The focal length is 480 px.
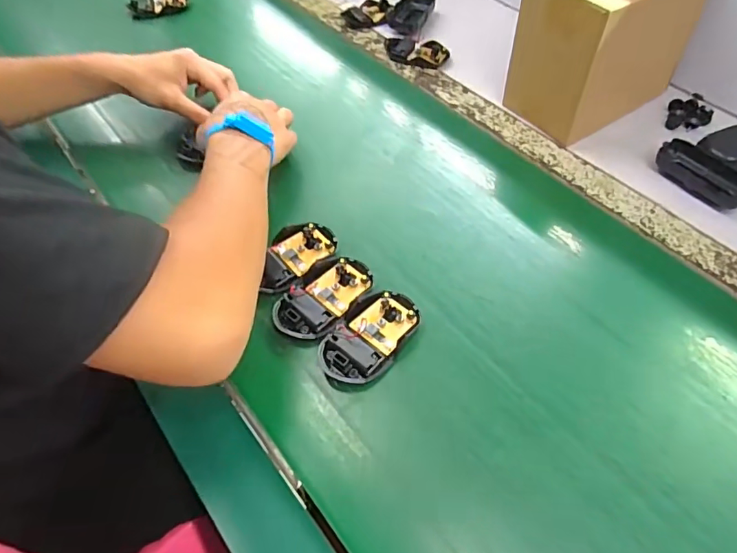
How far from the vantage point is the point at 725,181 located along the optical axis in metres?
0.494

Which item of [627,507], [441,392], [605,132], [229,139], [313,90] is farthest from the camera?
[313,90]

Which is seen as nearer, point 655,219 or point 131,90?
point 655,219

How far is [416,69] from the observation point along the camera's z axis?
69.3 cm

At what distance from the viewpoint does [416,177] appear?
1.804 ft

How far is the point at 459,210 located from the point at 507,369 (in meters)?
0.192

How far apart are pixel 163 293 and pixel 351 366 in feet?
0.543

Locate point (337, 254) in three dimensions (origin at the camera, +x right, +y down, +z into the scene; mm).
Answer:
(-28, -22, 487)

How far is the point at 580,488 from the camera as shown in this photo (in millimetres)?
338

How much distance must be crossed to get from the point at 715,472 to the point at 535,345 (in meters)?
0.161

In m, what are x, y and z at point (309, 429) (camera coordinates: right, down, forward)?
(-0.043, 0.118, 0.389)

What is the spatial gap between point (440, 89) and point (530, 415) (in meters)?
0.470

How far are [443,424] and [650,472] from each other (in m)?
0.160

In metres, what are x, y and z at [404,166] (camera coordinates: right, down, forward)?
(0.044, -0.130, 0.563)

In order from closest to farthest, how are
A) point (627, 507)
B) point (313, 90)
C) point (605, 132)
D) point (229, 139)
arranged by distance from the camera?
point (627, 507), point (229, 139), point (605, 132), point (313, 90)

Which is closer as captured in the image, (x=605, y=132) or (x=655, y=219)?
(x=655, y=219)

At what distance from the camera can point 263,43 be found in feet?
2.485

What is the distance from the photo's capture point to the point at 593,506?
328mm

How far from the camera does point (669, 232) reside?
0.474 metres

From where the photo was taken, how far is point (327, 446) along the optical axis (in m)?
0.381

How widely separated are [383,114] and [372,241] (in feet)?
0.706

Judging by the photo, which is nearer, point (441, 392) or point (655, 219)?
point (441, 392)

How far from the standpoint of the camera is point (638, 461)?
34.8cm
